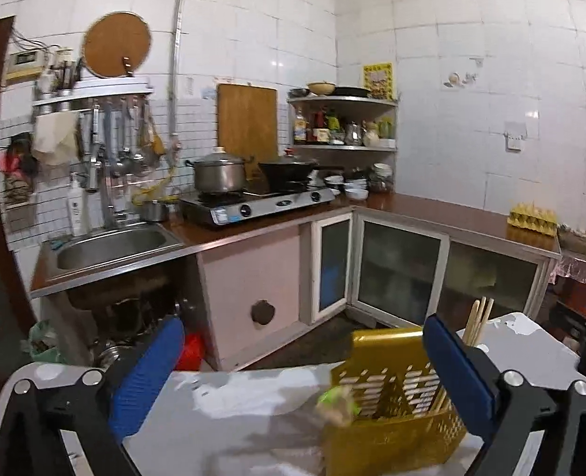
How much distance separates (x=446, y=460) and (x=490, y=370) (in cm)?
30.6

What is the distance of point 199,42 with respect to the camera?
1.278m

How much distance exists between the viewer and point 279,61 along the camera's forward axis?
1667mm

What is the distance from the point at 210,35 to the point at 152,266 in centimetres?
129.2

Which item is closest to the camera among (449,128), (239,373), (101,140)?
(239,373)

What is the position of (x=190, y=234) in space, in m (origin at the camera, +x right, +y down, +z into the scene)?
(-0.399, -0.015, 1.084)

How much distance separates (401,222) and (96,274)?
1.320m

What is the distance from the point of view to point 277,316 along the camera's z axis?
1.441m

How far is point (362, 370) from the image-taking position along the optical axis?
0.892 feet

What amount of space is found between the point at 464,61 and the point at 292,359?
2037 mm

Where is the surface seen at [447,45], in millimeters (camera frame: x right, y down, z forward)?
(984, -1244, 1370)

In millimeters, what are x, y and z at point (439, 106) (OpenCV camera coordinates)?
(935, -847, 1560)

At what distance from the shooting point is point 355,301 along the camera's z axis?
1.713 m

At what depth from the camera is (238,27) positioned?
1399 millimetres

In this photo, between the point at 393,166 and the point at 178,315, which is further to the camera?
the point at 393,166

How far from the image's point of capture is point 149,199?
4.230ft

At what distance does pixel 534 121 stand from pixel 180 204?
1999mm

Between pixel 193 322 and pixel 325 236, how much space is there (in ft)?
2.512

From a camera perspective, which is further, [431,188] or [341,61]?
[341,61]

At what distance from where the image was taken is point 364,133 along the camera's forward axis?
1.792 meters

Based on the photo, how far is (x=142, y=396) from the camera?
0.072 m

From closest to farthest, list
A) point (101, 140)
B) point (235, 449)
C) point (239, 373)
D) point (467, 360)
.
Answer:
point (467, 360) < point (235, 449) < point (239, 373) < point (101, 140)

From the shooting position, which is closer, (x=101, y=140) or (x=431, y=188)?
(x=101, y=140)
